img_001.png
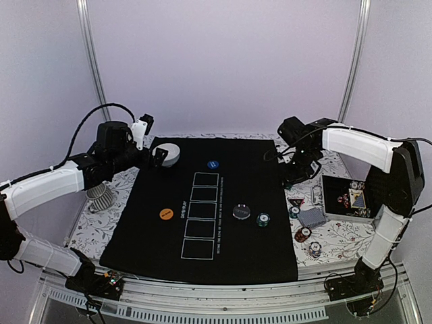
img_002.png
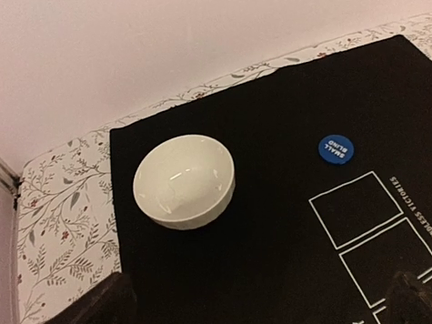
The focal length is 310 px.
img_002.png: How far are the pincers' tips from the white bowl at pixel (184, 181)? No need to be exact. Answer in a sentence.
Measured from the fingertips, the white bowl at pixel (184, 181) is 30 centimeters away.
